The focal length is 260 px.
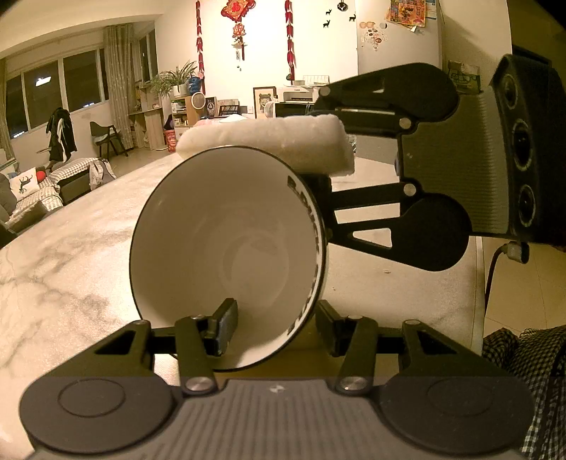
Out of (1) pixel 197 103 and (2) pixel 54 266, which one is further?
(1) pixel 197 103

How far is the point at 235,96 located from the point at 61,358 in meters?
3.38

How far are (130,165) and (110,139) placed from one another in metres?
0.85

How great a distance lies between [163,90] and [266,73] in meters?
1.60

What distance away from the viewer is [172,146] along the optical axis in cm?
347.7

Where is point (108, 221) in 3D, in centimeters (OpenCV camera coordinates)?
(-29.4, -4.4, 40.0)

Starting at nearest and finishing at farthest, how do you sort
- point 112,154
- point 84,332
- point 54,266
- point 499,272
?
1. point 84,332
2. point 54,266
3. point 499,272
4. point 112,154

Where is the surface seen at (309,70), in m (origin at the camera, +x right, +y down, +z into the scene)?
(0.372, -1.850, 2.317)

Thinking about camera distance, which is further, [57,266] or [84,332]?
[57,266]

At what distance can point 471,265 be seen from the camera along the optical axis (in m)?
0.27

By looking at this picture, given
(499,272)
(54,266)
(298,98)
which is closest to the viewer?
(54,266)

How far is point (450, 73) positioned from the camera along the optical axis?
4.842ft

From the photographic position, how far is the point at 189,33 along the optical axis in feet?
8.48

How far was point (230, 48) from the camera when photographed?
2.52 metres

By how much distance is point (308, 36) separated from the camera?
2087 millimetres

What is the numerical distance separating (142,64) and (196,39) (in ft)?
4.92

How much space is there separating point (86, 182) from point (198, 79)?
1.96m

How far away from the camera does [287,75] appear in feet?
8.02

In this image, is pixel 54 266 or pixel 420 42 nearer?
pixel 54 266

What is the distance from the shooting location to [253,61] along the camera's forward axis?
2513 millimetres

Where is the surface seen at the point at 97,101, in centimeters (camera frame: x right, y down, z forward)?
(-300.9, -246.8, 321.3)

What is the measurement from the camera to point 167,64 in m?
3.05

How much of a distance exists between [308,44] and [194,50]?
1.64m
